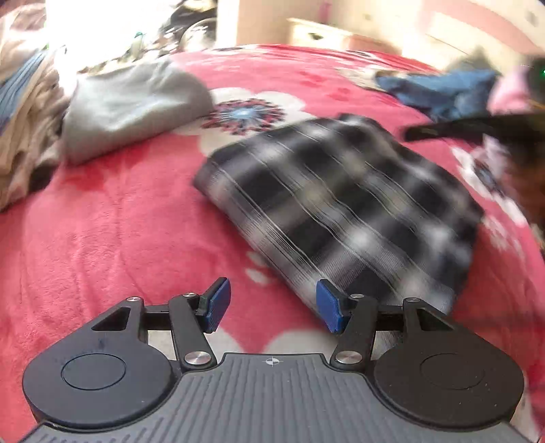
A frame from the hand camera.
Operator: Looking from the camera, how much further away is pixel [274, 105] than pixel [73, 301]? In m, please. Digits only.
Robot: 0.241
Operator: Tell me if pixel [107, 136] is farther away than pixel [109, 359]. (yes/no)
Robot: Yes
Operator: If I'm looking through this camera, how far away is pixel [419, 75]? In m, please. Digits only.
Robot: 0.602
Operator: Need the closer of pixel [201, 249] and pixel [135, 197] to the camera.
Robot: pixel [201, 249]
Operator: Tell me the distance between pixel [274, 105] and pixel [109, 359]. In m, please. Digits only.
Robot: 0.413
